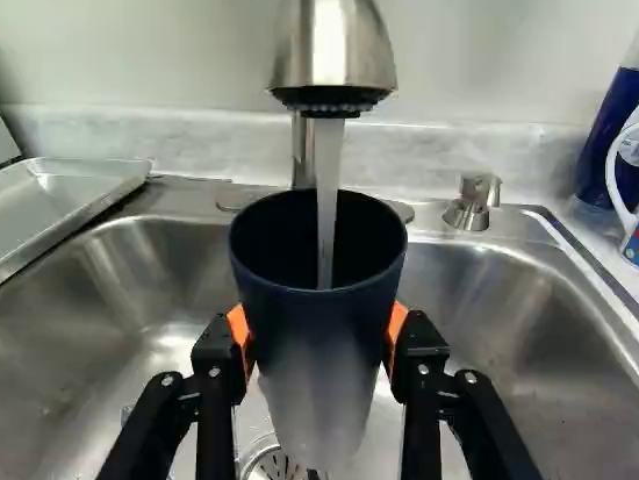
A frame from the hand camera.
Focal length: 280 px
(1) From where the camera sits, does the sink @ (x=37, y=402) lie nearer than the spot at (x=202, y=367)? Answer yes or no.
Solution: no
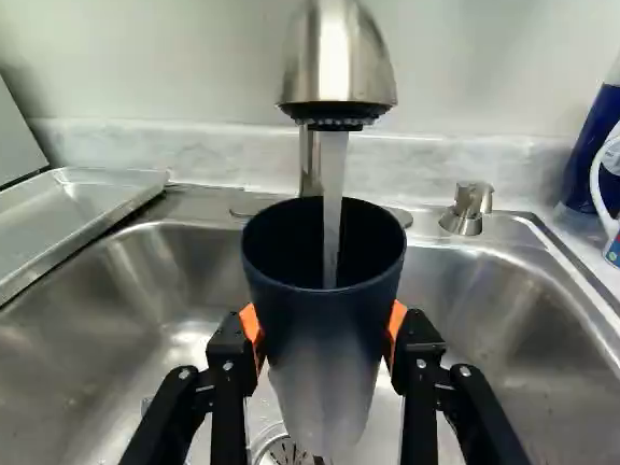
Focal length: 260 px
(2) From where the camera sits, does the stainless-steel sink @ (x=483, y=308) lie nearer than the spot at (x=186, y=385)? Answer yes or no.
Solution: no
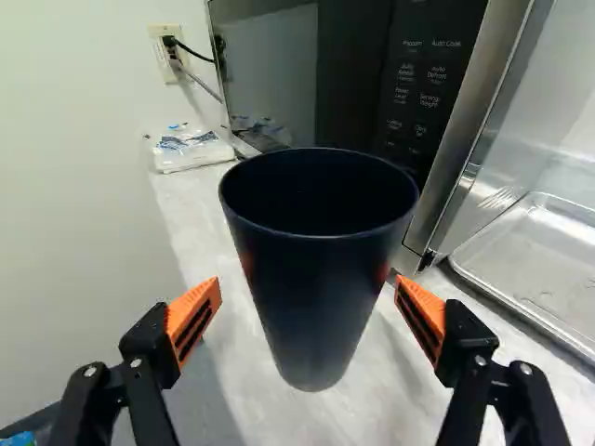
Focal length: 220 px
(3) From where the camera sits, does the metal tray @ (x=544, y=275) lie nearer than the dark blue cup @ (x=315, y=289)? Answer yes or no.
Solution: no
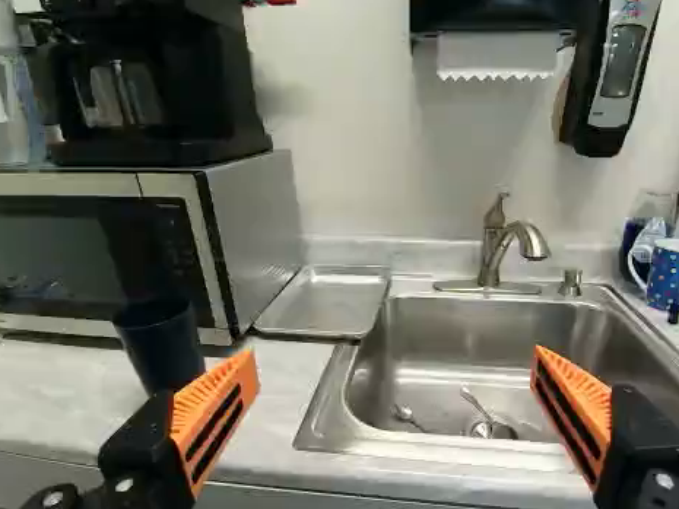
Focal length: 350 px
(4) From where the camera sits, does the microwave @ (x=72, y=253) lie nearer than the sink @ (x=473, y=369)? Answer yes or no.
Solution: yes
